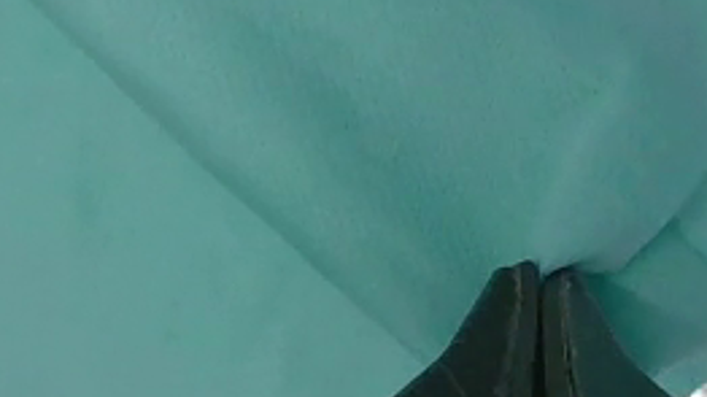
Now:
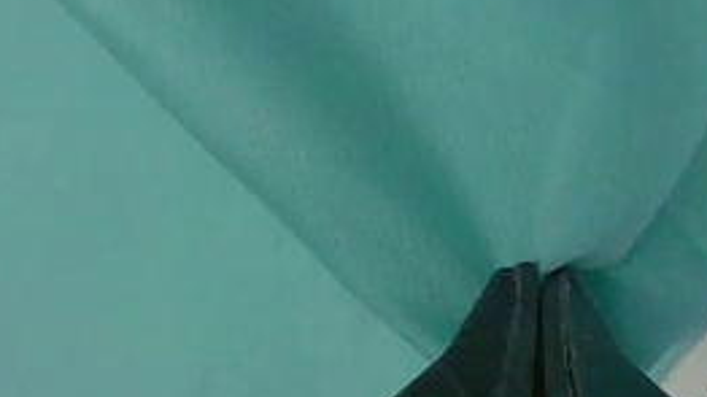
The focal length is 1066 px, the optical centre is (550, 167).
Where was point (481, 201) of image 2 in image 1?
moved
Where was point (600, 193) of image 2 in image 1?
moved
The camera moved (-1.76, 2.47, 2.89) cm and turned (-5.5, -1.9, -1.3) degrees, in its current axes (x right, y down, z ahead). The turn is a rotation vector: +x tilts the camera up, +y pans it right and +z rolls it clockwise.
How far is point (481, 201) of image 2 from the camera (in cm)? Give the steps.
Same point in image 1: it moved, so can't triangulate
Depth by eye ~ 17.2 cm
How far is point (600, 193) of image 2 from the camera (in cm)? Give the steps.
Same point in image 1: it moved, so can't triangulate
Depth by eye ~ 16.5 cm
